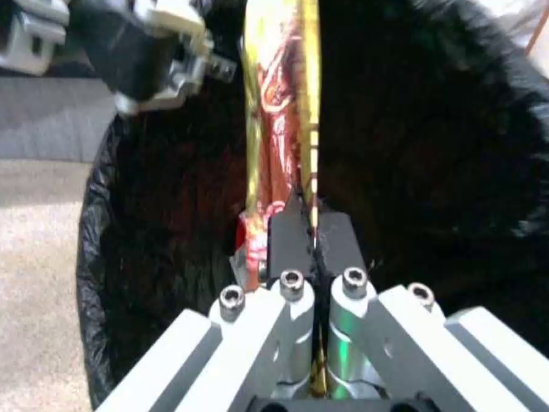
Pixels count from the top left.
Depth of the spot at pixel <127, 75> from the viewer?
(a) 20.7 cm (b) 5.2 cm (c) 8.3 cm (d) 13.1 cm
(d)
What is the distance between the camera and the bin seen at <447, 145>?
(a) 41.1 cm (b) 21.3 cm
(b)
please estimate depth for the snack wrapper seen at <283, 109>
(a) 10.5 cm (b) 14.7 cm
(b)
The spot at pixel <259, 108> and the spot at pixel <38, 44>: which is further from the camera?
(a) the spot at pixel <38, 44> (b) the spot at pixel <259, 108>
(b)
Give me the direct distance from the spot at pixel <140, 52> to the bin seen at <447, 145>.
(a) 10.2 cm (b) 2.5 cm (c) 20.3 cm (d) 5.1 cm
(c)
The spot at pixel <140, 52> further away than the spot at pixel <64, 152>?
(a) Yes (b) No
(b)
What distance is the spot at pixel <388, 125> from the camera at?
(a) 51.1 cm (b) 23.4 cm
(b)
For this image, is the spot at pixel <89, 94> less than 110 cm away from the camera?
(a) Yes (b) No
(a)
